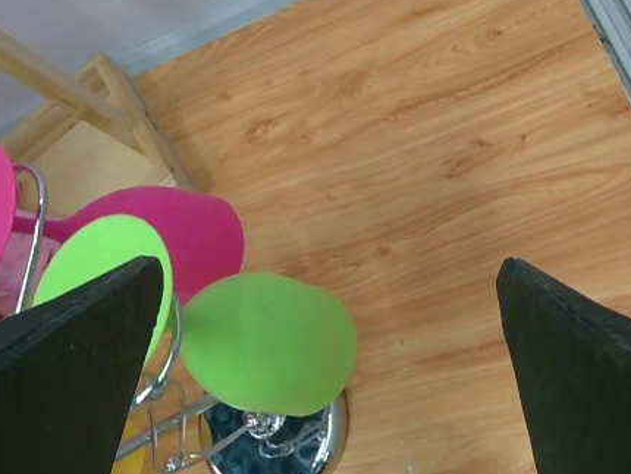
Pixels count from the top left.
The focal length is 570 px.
From the camera's point of view, how much farther is pixel column 182, row 168 than pixel column 433, row 429? Report lengths in mm. A rough figure will do.
Answer: ~156 mm.
From the camera's point of view, how much farther is pixel column 556, row 66 than pixel column 24, row 214? Report lengths in mm. A rough figure will do.
Answer: ~255 mm.
From the camera's point of view, how much farther is pixel column 329, row 226 than pixel column 421, row 420? Report lengths in mm. A rough figure will do.
Answer: ~83 mm.
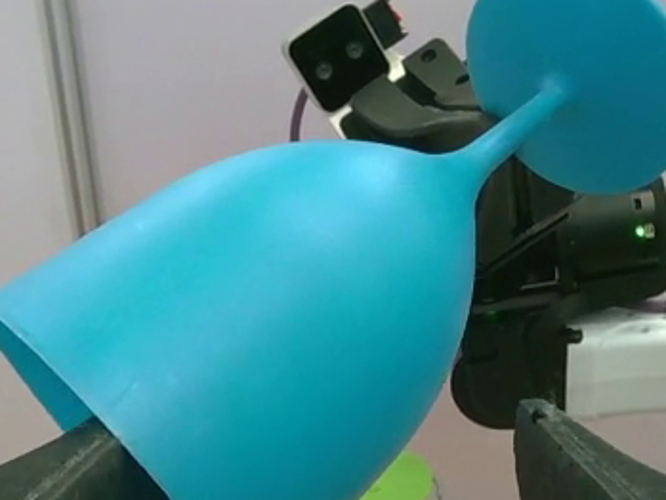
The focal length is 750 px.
From the camera's point of view, how much farther is pixel column 151, row 6 than pixel column 638, row 86? Report lengths in mm. A rough figure will do.
Answer: ~612 mm.
From the camera's point of view, how much farther is pixel column 571, row 94 than pixel column 2, row 487? Report lengths in mm. A rough figure will do.
Answer: ~125 mm.
From the camera's point of view, how much farther is pixel column 98, row 83 than pixel column 350, row 250? Report lengths in mm. A rough figure will do.
Answer: ~726 mm.
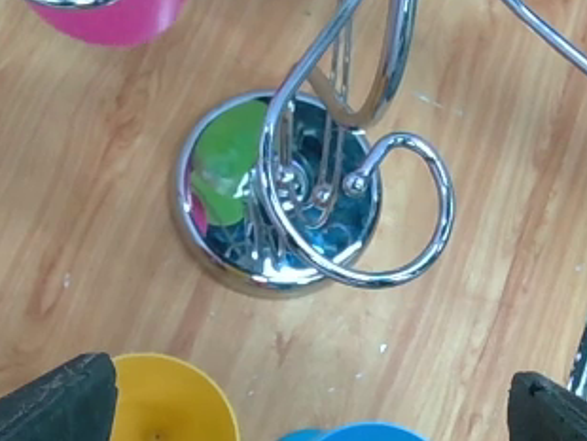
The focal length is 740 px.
From the camera's point of view, how much farther is pixel column 125, row 80 than pixel column 27, row 415? Report lengths in mm. A rough figure will do.
Answer: ~425 mm.
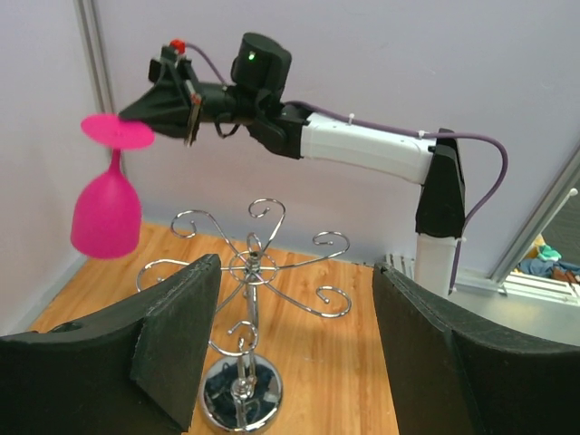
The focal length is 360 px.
From the camera's point of view, how much farther is pixel column 133, row 81 than pixel column 157, row 352? Report lengths in mm. A rough figure will do.
Answer: ~685 mm.
